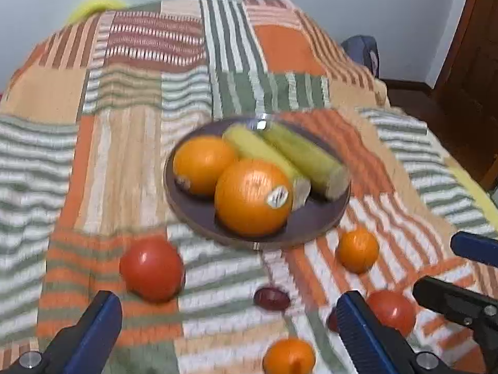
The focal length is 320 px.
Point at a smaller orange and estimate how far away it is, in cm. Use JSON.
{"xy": [290, 358], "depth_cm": 18.5}
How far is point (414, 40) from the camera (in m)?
1.584
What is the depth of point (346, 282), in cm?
25.1
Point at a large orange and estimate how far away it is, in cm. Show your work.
Location: (253, 192)
Edge pixels: (214, 198), (291, 198)
Apparent span = 291 - 214 = 77 px
Physical span ≈ 6.3 cm
Depth = focal length * physical span / apparent span = 320 * 6.3 / 77 = 26.2 cm
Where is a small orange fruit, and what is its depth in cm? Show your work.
Location: (201, 157)
Edge pixels: (183, 189), (219, 137)
Apparent span = sqrt((219 - 183)^2 + (189 - 137)^2) = 63 px
Physical span ≈ 6.0 cm
Depth = focal length * physical span / apparent span = 320 * 6.0 / 63 = 30.5 cm
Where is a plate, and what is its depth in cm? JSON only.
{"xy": [319, 213], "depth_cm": 30.1}
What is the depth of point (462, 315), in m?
0.117
